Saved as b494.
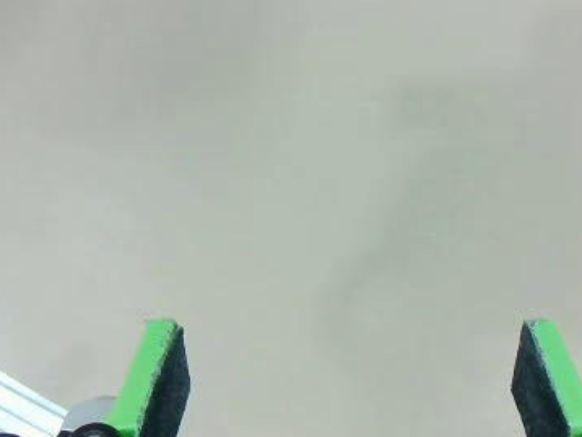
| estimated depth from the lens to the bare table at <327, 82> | 13.3 in |
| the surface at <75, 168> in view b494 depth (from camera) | 13.9 in |
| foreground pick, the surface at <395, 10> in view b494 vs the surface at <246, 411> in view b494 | the surface at <395, 10> in view b494 |
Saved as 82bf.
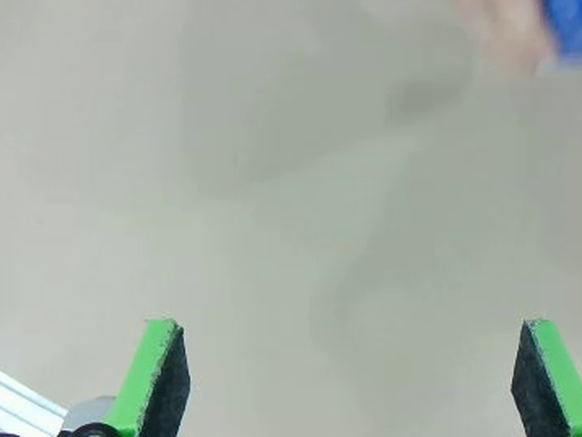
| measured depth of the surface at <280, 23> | 13.1 in |
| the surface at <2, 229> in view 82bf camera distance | 14.3 in |
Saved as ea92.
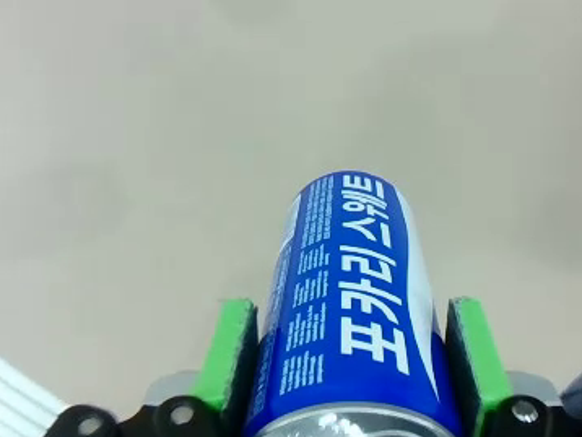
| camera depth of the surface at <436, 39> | 13.5 in |
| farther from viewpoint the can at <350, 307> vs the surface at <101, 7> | the surface at <101, 7> |
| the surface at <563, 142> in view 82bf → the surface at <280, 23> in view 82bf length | 7.5 in |
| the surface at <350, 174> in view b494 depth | 13.8 in |
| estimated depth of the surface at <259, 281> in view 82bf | 14.4 in |
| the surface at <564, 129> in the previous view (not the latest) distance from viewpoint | 13.4 in |
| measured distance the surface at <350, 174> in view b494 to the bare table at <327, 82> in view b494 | 2.2 in |
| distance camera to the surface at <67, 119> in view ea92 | 13.6 in |
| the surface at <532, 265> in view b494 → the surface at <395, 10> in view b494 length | 7.2 in |
